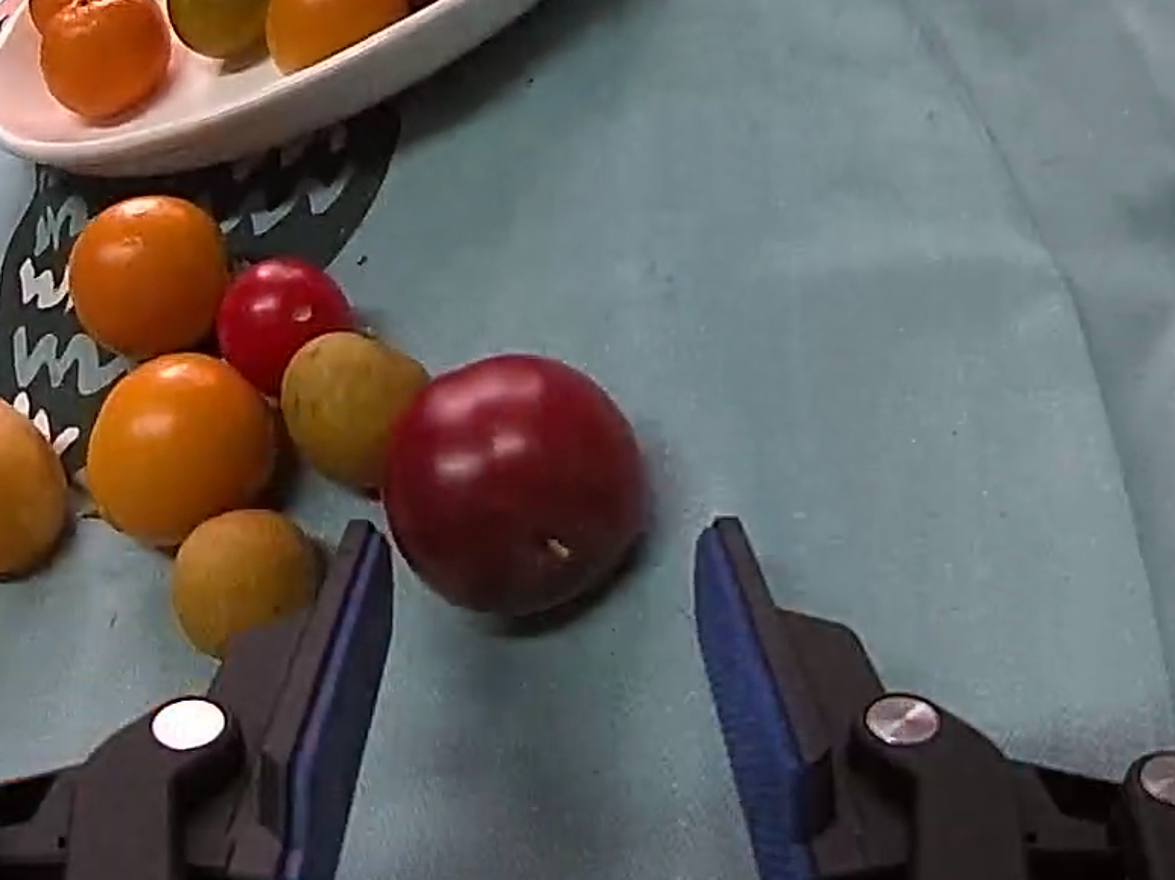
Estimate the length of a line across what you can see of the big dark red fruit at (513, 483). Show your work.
Physical size ≈ 3.9 cm
Opposite edges: (478, 360), (550, 613)
Size in pixels = √((550 − 478)² + (613 − 360)²) = 263 px
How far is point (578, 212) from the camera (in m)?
0.199
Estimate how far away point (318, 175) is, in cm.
23.8
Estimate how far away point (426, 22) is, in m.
0.209
